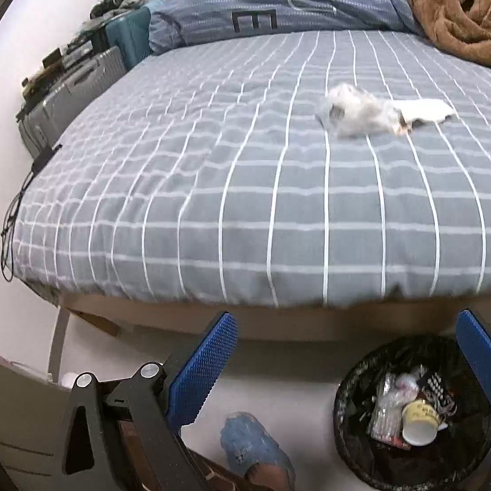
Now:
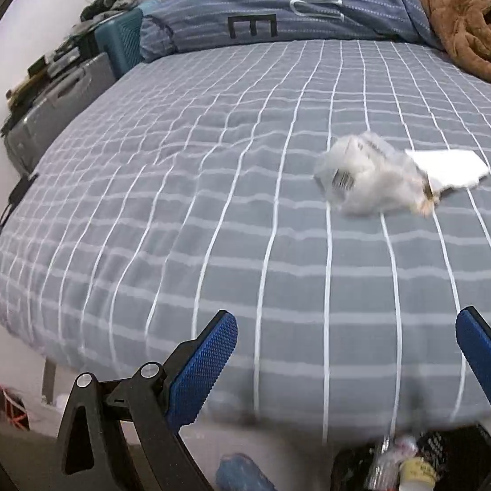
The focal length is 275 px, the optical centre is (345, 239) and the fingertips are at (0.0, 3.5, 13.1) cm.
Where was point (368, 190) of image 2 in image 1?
[355, 116]
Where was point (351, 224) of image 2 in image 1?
[343, 142]
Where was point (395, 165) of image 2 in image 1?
[375, 101]
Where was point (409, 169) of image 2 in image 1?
[387, 108]
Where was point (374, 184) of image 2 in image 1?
[359, 112]
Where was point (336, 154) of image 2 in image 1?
[331, 96]
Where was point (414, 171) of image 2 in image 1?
[391, 110]
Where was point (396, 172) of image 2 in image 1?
[376, 105]
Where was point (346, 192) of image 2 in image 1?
[339, 122]
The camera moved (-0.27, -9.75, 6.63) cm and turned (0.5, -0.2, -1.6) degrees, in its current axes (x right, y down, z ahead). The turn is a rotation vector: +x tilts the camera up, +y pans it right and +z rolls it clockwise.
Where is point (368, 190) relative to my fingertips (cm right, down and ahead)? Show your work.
Match in image 1: (355, 116)
Lens distortion: too large to triangulate
Depth ≈ 23.3 cm
Right of the camera = (x − centre x) × depth / focal length = (368 − 345) × 23.3 / 275 = 1.9 cm
Down from the camera = (y − centre y) × depth / focal length = (190 − 239) × 23.3 / 275 = -4.2 cm
From the fingertips = (right, down, depth) − fingertips = (1.9, -4.2, 23.3) − (0.0, 3.5, 13.1) = (1.9, -7.7, 10.2) cm
Between the fingers? no
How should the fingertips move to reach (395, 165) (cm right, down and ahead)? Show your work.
Match in image 1: (375, 101)
Lens distortion: too large to triangulate
Depth ≈ 23.9 cm
Right of the camera ≈ 4.6 cm
Down from the camera ≈ -6.7 cm
From the fingertips = (right, down, depth) − fingertips = (4.6, -6.7, 23.9) − (0.0, 3.5, 13.1) = (4.6, -10.2, 10.8) cm
Between the fingers? no
